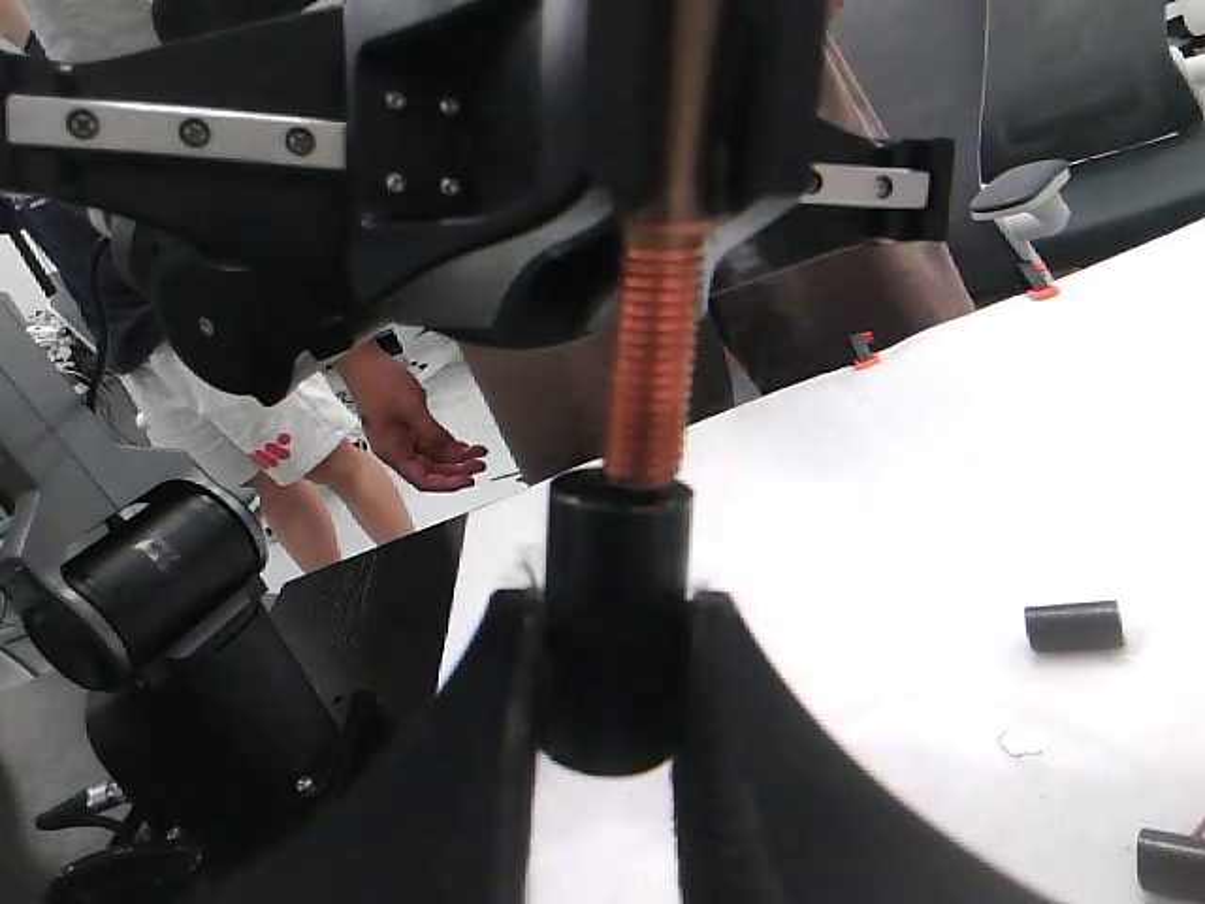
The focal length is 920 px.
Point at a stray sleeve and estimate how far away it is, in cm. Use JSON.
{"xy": [1074, 628], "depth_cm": 35.8}
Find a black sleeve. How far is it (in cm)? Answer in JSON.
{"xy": [612, 575], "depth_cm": 10.4}
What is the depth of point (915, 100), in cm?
152.5
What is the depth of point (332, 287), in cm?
16.0
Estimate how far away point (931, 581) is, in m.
0.441
